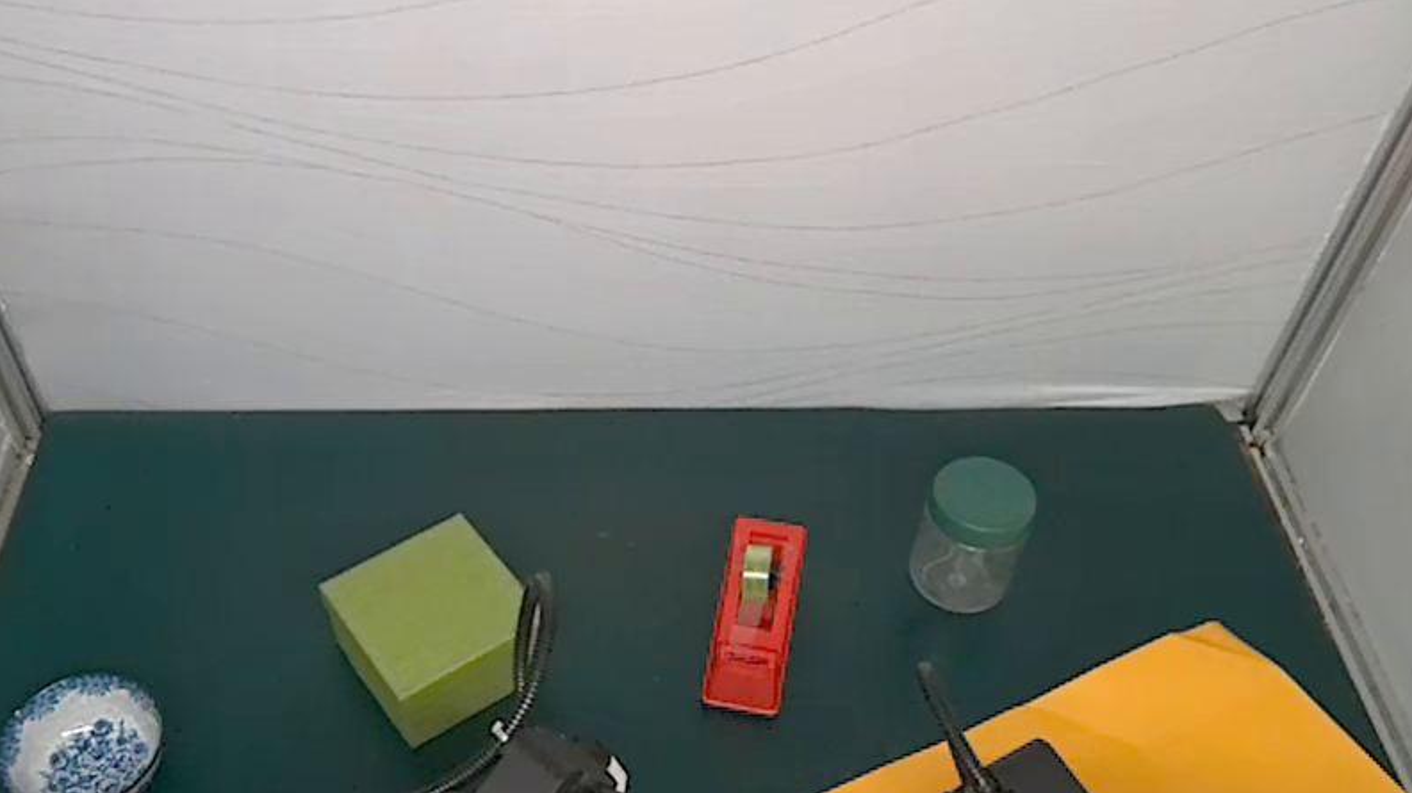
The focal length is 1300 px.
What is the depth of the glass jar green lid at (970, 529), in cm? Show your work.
True span ≈ 14.3 cm
Edge pixels: (944, 606), (995, 452)
Span in the image = √((995 - 944)² + (606 - 452)²) = 162 px
Distance from the camera = focal length × true span / span in the image = 1300 × 14.3 / 162 = 114.8 cm
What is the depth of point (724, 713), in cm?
103.3
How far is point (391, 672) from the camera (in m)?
0.972
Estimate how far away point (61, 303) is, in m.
1.186
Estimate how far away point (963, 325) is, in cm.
121.7
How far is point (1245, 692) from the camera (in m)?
1.038
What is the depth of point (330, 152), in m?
1.052
